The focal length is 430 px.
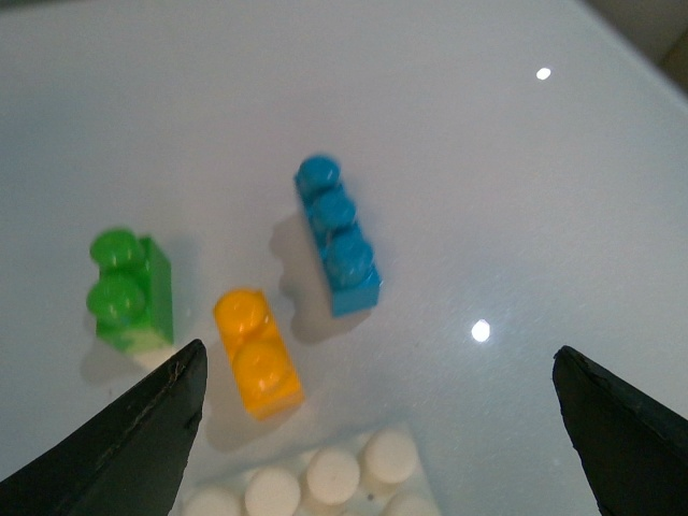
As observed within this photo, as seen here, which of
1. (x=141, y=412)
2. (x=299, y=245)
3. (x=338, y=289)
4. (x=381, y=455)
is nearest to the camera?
(x=141, y=412)

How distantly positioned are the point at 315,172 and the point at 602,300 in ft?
0.702

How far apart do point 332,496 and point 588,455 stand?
14.6 centimetres

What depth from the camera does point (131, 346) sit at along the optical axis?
0.844ft

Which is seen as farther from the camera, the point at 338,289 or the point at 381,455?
the point at 338,289

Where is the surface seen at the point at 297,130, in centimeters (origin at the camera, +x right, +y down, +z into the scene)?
(-4.2, -11.9, 38.2)

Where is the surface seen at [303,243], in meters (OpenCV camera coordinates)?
(-0.031, -0.015, 0.324)

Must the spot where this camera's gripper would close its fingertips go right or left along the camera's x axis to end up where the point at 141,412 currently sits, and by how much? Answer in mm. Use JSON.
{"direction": "left", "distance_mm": 43}

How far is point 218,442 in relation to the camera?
252mm

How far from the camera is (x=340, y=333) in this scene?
28.9cm

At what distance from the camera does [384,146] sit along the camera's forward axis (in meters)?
0.374

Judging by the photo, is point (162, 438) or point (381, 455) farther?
point (381, 455)

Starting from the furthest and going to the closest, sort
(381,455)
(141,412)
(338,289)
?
(338,289)
(381,455)
(141,412)

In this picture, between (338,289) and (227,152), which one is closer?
(338,289)

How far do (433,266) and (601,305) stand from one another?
4.52 inches

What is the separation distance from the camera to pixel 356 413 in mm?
263

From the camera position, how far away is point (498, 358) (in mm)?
269

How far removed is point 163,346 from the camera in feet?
0.888

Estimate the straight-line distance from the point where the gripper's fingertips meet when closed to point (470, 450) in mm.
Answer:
170

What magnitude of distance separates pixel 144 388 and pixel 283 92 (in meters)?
0.374

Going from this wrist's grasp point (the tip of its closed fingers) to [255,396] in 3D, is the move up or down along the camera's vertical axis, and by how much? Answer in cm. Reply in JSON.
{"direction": "down", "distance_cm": 4.4}

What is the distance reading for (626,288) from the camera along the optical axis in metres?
0.294

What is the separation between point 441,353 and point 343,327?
0.066 metres

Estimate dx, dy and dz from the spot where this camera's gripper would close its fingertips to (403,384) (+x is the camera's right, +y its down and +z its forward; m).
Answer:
(0.029, 0.053, 0.168)

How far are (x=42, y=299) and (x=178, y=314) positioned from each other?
0.323 feet

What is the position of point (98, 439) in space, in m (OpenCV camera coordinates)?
(-0.039, 0.028, 0.068)

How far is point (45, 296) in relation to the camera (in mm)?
297
